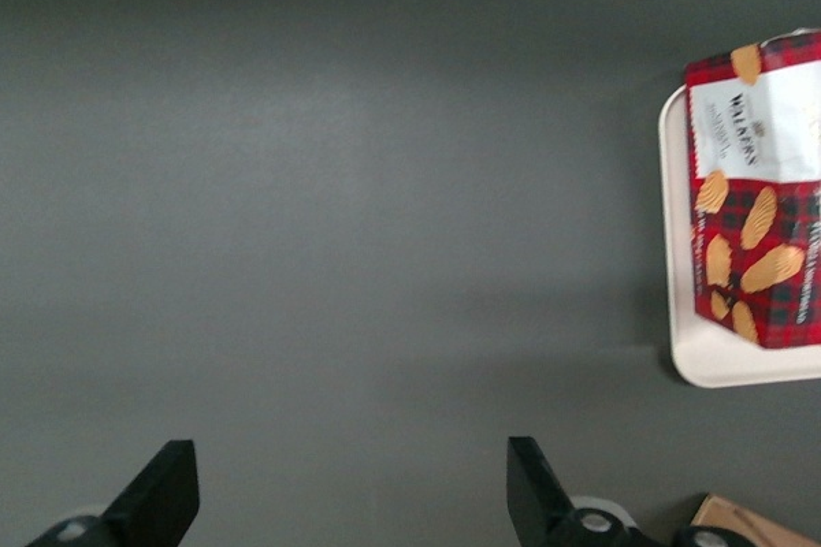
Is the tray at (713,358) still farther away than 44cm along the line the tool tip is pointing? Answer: No.
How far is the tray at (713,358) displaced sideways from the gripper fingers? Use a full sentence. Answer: Laterally, the tray at (713,358) lies away from the gripper tips by 306mm to the right.
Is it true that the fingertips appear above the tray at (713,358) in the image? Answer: No.
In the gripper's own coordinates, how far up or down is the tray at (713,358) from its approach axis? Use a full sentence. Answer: For the arm to point straight at the tray at (713,358), its up/down shift in the end effector's frame is 75mm down.
